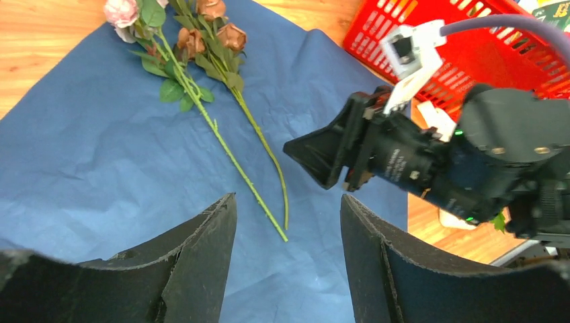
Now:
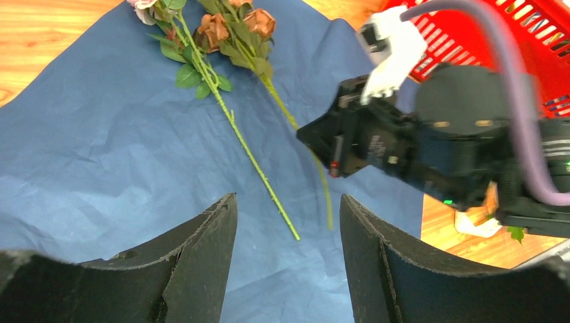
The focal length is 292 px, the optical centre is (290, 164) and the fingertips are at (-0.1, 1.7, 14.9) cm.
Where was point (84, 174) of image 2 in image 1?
[71, 191]
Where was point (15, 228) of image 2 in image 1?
[2, 248]
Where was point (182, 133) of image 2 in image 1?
[167, 146]
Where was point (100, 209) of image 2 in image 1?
[88, 225]
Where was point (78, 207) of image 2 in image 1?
[66, 224]
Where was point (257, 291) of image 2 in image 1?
[249, 296]
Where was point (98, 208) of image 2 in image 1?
[86, 224]
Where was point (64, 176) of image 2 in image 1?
[52, 195]
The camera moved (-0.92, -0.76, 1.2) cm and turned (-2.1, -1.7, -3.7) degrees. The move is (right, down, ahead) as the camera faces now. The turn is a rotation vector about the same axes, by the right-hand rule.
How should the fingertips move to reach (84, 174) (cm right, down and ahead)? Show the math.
Match in image 1: (71, 191)
Lens distortion: small
Corrected for the turn = (71, 191) rotated by (2.1, 1.7, 3.7) degrees = (84, 166)
Shift in y = 166 - 174 = -8 px, too small to triangulate
Depth: about 29.7 cm
Right of the camera: about -21.3 cm
Down from the camera: about 1.1 cm
Offset = (right, down, depth) - fingertips = (-21.3, 1.1, 29.7) - (-0.1, 1.7, 14.9) = (-21.2, -0.6, 14.8) cm
Between the fingers? no
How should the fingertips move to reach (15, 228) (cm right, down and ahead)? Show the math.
Match in image 1: (2, 248)
Lens distortion: small, but the parallax is too slight for a reliable depth
Depth: about 25.3 cm
Right of the camera: about -24.2 cm
Down from the camera: about 5.6 cm
Offset = (right, down, depth) - fingertips = (-24.2, 5.6, 25.3) - (-0.1, 1.7, 14.9) = (-24.1, 3.9, 10.4) cm
Between the fingers? no
